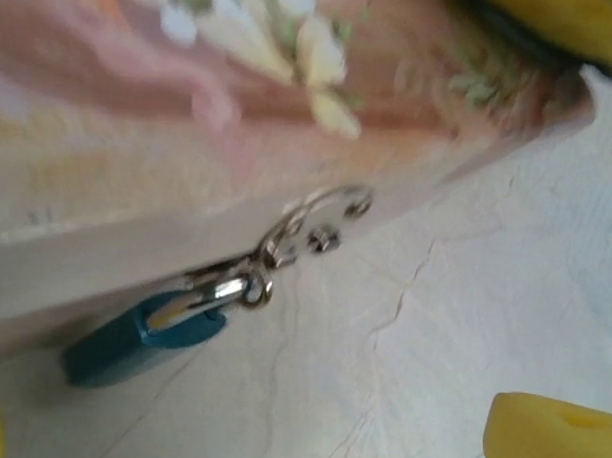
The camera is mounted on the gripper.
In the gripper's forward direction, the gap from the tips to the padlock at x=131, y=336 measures 0.011 meters.
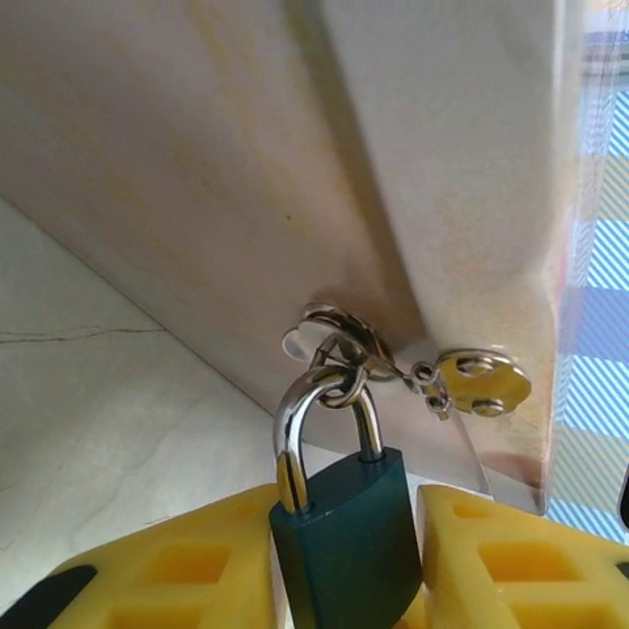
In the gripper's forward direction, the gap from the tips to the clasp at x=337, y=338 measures 0.006 meters.
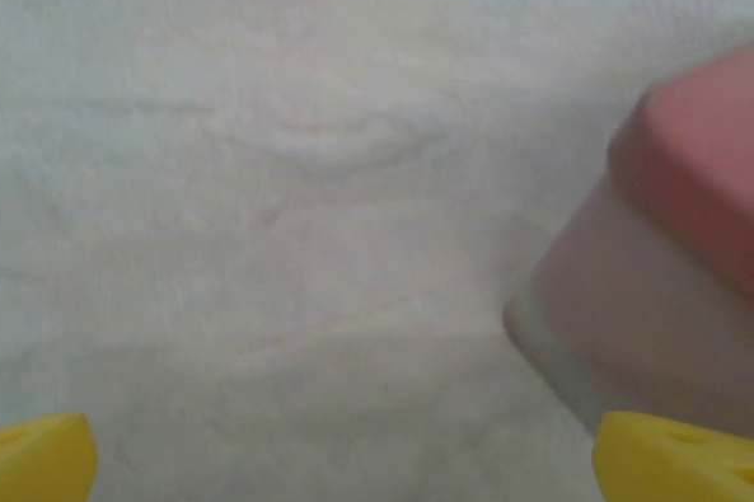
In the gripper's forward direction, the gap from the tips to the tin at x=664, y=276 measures 0.021 meters.
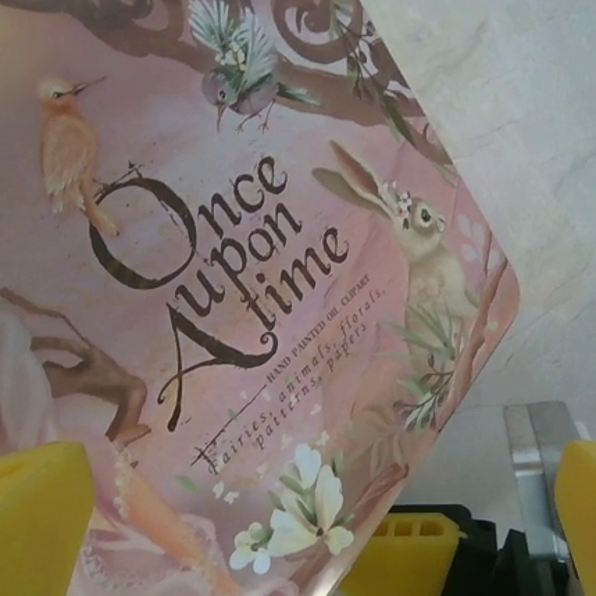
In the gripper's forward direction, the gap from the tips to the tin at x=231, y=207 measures 0.071 meters.
